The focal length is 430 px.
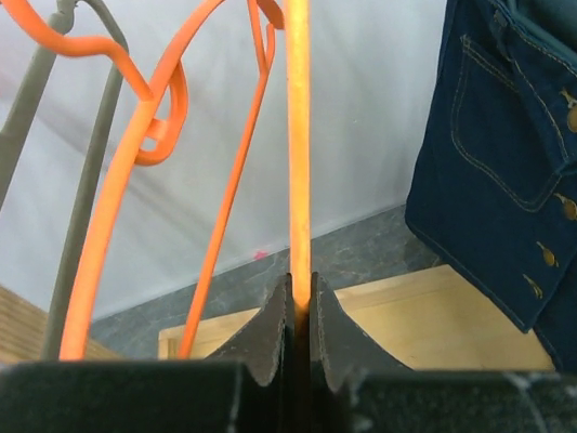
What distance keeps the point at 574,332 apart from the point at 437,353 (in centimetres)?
18.5

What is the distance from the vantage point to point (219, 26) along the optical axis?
0.430 metres

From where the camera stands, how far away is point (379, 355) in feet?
0.254

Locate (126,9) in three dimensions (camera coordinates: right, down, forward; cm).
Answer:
(-14.7, -18.8, 39.6)

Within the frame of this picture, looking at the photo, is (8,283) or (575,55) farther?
(8,283)

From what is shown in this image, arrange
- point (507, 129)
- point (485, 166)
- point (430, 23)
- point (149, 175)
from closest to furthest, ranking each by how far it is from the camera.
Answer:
point (507, 129) < point (485, 166) < point (430, 23) < point (149, 175)

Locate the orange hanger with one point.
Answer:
[299, 131]

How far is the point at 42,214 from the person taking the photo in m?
0.543

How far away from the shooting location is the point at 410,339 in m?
0.578

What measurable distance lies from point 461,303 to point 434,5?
1.273 feet

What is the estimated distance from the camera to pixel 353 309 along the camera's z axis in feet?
2.004

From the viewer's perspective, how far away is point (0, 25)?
1.227 feet

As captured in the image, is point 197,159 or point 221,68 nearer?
point 221,68

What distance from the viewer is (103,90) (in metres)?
0.447

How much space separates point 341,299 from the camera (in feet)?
1.936

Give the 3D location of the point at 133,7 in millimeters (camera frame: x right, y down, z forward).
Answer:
(-141, -191, 396)

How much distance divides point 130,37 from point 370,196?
42.2 cm

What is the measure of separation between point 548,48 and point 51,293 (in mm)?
696
